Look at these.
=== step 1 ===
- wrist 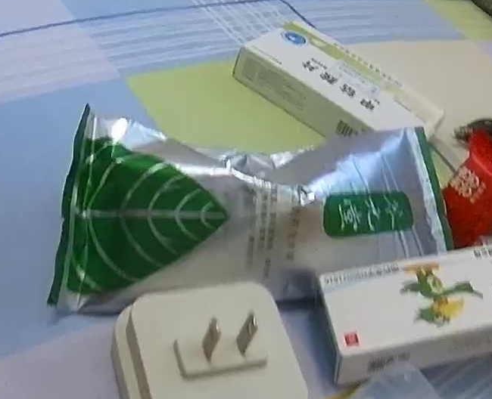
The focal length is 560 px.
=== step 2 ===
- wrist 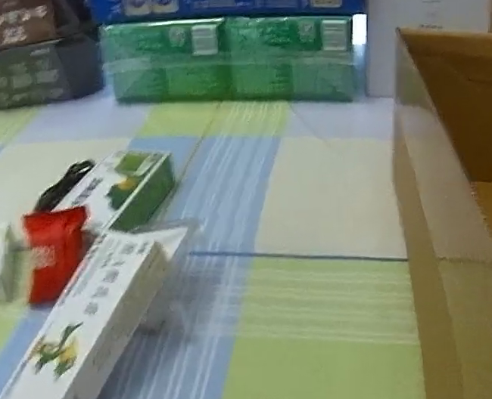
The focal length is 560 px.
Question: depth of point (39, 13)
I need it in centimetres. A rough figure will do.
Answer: 58 centimeters

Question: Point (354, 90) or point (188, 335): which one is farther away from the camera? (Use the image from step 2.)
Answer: Point (354, 90)

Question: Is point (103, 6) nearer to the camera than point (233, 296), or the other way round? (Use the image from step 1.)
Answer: Point (233, 296)

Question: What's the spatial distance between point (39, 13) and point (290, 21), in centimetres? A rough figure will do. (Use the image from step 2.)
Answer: 27 centimeters

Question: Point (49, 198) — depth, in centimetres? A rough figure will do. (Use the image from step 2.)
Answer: 44 centimeters

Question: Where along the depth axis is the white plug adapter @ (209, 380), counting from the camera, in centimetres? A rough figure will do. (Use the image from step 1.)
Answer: 18 centimeters

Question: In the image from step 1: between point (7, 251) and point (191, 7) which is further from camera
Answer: Point (191, 7)

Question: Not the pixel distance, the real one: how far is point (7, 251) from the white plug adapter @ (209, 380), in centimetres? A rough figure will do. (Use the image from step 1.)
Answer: 11 centimeters

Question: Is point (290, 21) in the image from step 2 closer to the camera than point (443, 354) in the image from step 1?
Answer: Nope

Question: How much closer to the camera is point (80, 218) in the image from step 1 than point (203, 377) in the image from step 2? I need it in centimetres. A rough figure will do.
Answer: 9 centimeters

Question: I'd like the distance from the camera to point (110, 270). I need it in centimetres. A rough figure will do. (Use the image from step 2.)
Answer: 30 centimeters

